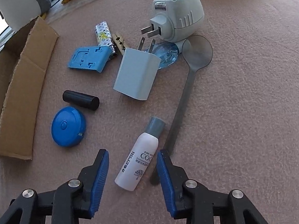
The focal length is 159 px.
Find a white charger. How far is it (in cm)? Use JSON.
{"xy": [137, 76], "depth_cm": 14.8}
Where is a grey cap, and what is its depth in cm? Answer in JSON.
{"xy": [156, 126], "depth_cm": 14.3}
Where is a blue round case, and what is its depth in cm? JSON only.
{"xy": [68, 126], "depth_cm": 17.6}
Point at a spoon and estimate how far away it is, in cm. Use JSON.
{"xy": [183, 98], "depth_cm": 15.5}
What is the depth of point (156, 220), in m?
0.126
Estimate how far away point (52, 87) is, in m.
0.229
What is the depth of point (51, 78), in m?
0.236
